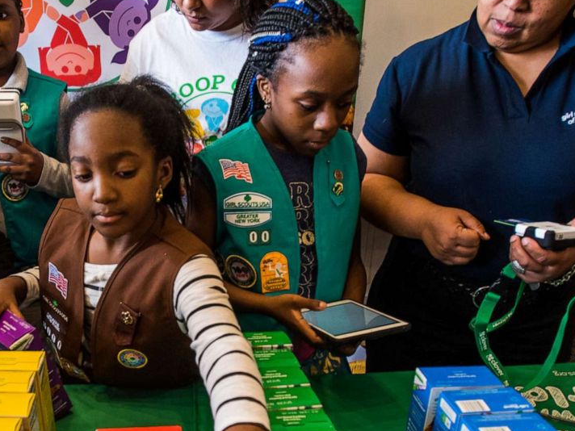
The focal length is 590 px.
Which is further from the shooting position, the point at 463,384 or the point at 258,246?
the point at 258,246

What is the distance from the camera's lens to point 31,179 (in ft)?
5.61

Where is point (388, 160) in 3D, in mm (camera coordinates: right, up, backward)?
(280, 161, -1887)

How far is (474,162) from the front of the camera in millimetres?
1732

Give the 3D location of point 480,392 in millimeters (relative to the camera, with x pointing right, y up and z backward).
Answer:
(336, -325, -1171)

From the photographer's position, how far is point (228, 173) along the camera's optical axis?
5.09 ft

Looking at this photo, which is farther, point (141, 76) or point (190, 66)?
point (190, 66)

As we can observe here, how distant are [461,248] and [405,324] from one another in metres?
0.35

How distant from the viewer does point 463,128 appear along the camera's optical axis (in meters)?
1.74

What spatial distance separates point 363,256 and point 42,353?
245 centimetres

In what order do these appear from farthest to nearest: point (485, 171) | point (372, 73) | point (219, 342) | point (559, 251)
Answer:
point (372, 73) > point (485, 171) > point (559, 251) > point (219, 342)

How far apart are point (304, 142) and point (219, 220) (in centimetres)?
29

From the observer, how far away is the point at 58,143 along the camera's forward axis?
196cm

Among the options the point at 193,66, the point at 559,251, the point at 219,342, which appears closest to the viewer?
the point at 219,342

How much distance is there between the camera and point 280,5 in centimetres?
164

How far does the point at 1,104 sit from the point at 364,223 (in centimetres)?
216

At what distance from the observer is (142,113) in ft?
4.49

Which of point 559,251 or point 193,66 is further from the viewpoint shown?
point 193,66

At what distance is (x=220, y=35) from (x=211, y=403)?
1394 millimetres

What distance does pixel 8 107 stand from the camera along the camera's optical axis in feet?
5.12

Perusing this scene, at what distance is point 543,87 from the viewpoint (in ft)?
5.69

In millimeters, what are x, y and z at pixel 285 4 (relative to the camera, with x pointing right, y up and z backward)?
(-19, 552, -1625)

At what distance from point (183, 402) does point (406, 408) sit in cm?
52
